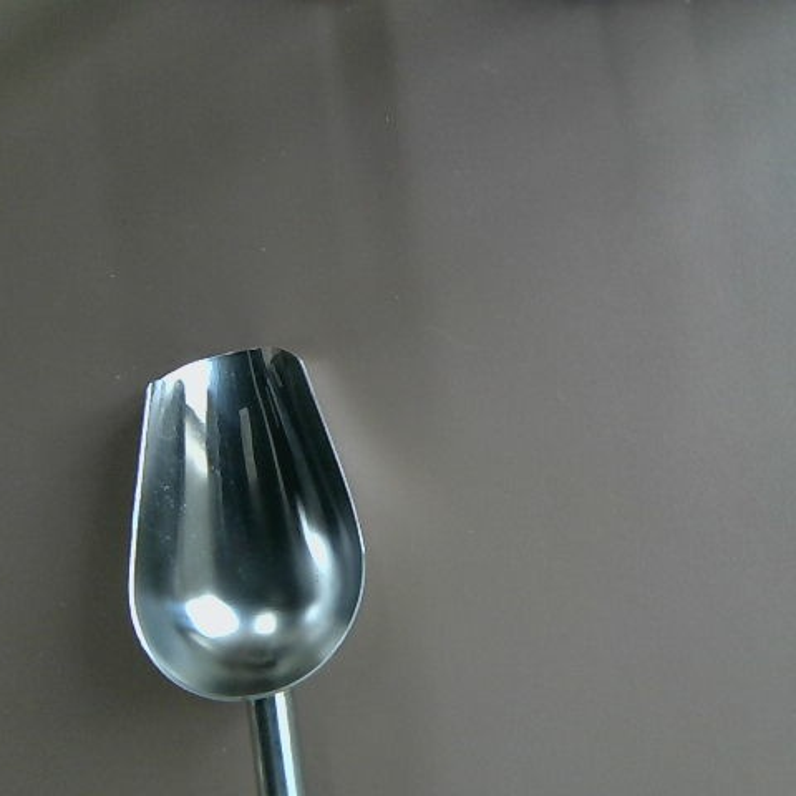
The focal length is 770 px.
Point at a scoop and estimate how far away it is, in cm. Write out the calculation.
Position in the image: (247, 543)
Endpoints: (130, 572), (364, 572)
Span in the image = 364 - 130 = 234 px
Actual span: about 9.4 cm
Depth = focal length * actual span / span in the image = 770 * 9.4 / 234 = 30.9 cm
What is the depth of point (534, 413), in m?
0.345
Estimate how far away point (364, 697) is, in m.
0.343
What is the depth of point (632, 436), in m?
0.343
